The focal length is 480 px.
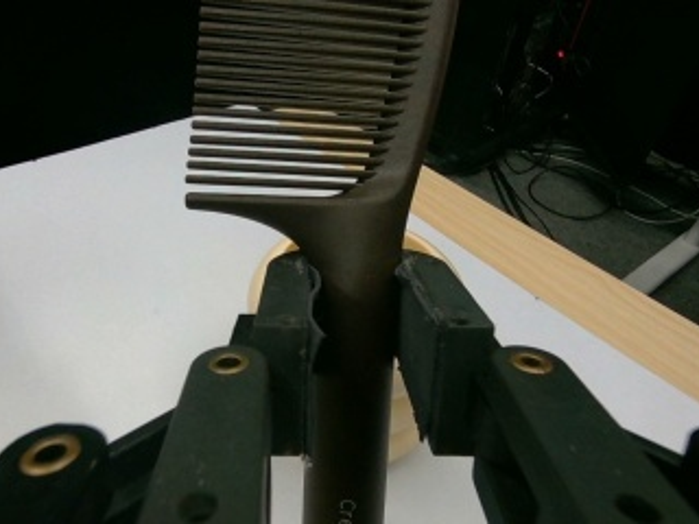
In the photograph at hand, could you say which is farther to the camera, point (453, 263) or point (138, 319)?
point (453, 263)

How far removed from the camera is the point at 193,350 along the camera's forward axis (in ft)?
0.981

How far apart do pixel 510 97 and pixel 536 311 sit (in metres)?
1.522

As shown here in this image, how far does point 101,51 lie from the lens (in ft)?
2.031

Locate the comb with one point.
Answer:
[333,153]

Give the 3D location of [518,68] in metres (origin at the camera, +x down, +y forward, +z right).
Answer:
(-0.655, 1.648, 0.570)

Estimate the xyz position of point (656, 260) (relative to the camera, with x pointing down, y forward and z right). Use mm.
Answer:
(-3, 1379, 849)

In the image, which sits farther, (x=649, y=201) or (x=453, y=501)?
(x=649, y=201)

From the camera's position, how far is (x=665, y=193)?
5.491 feet

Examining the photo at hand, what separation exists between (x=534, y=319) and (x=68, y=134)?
2.119 ft

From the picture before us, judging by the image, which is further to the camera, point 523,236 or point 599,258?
point 599,258

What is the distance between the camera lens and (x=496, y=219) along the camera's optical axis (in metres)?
0.464

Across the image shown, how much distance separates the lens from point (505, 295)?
0.359 metres

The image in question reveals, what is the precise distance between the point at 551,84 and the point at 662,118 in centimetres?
49.3

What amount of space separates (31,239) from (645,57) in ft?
5.328

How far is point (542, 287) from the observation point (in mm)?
398

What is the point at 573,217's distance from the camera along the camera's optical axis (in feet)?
5.118

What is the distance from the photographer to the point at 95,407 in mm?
264
